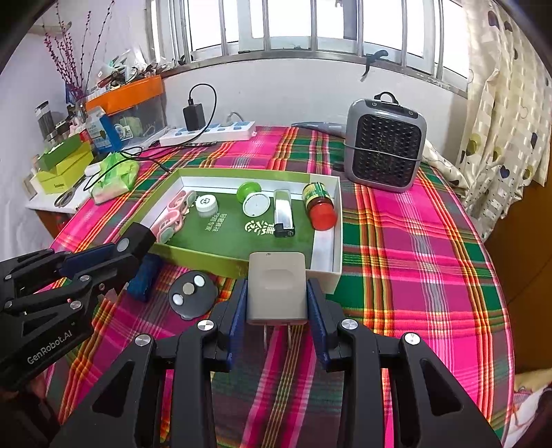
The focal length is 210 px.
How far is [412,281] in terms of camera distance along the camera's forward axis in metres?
0.183

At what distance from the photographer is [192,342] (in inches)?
2.63

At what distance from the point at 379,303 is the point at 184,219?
9.73 inches

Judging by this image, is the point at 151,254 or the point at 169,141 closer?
the point at 151,254

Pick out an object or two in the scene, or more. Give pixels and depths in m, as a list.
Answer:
- white plug charger (277,289): 0.109 m
- grey heater (385,145): 0.242 m
- blue stick (145,277): 0.185 m
- black round remote (192,293): 0.171 m

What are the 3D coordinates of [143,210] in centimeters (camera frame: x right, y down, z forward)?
(-16.9, -2.7, 23.5)

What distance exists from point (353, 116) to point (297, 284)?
9.60 inches

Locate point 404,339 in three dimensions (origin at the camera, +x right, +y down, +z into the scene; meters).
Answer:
(0.051, 0.042, 0.063)

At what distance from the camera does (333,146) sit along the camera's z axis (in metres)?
0.416

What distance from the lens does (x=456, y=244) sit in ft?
0.691

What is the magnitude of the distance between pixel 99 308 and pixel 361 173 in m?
0.384

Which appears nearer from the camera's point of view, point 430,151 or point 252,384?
point 252,384

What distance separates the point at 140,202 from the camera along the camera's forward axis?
0.303 meters

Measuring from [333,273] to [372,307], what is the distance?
2.21 inches

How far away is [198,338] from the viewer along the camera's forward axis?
69mm

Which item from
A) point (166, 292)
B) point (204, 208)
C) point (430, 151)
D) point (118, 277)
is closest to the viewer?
point (118, 277)

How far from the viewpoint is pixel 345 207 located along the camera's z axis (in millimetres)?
269

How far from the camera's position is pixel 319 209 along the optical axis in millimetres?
224
